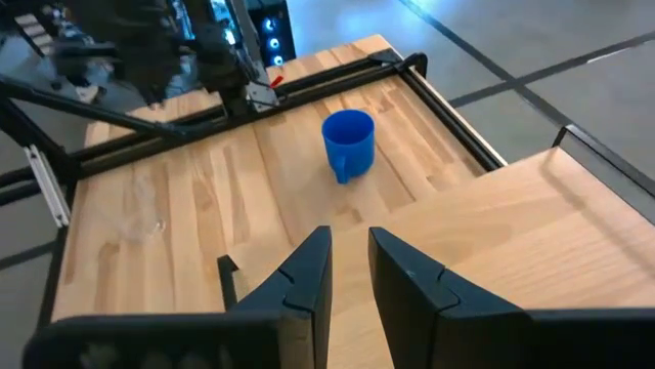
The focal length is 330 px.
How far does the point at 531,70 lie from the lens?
2.05m

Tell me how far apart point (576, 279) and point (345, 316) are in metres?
0.21

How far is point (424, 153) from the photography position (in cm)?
60.8

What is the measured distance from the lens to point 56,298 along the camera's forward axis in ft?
1.69

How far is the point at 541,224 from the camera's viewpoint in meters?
0.34

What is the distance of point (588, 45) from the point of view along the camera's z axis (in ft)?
6.95

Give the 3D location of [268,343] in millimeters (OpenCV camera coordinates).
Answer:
(-6, 17, 35)

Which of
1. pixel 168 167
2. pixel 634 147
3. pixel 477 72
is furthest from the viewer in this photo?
pixel 477 72

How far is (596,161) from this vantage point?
354 mm

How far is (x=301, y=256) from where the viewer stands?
8.2cm

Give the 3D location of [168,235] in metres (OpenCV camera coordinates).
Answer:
(-0.268, 0.085, 0.565)

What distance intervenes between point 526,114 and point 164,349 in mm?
2150

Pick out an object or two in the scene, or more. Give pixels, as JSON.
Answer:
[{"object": "bright blue mug", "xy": [348, 138]}]

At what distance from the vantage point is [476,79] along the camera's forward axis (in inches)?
81.53

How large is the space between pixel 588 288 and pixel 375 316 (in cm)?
19.1

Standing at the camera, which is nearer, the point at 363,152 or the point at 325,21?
the point at 363,152

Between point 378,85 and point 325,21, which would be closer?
point 378,85

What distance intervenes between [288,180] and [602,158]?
44.4 cm
